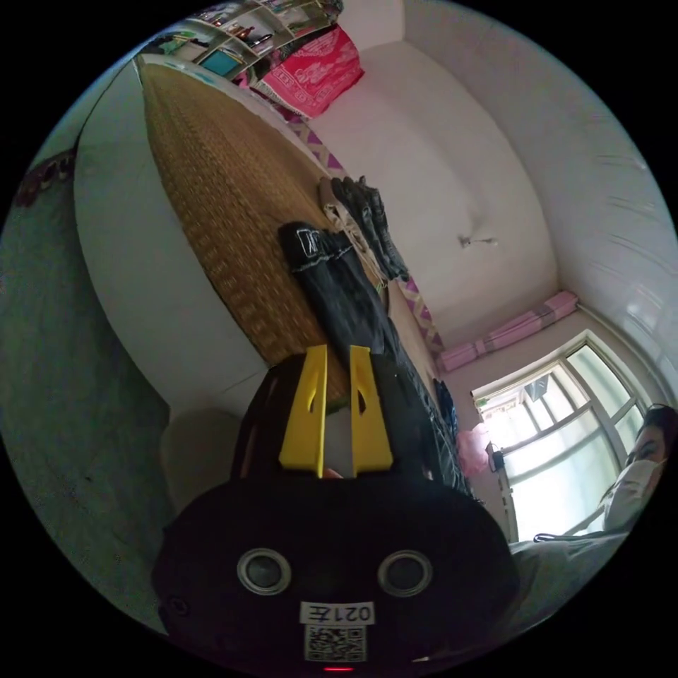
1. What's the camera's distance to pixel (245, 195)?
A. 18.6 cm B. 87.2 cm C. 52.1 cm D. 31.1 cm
A
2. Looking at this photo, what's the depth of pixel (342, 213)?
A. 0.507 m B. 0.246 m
A
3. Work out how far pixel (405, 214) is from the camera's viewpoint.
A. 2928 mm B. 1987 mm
B
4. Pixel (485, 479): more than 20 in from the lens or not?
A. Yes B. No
A
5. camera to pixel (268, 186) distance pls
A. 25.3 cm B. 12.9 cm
A
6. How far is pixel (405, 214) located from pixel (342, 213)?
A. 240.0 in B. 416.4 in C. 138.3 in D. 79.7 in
D
